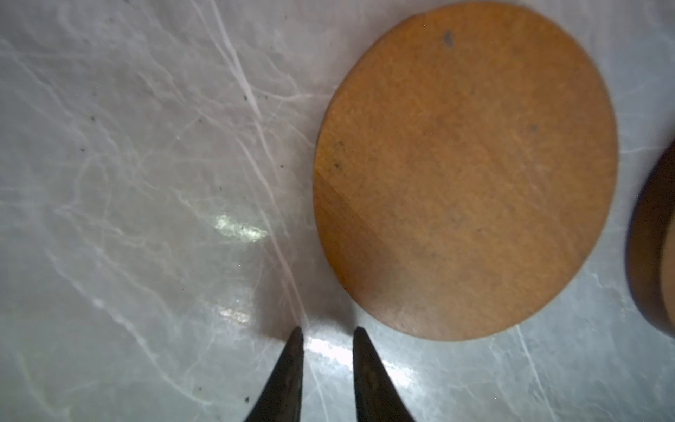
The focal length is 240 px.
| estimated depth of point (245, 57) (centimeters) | 8 |
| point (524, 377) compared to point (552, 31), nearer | point (552, 31) |
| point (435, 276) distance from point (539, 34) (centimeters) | 8 |
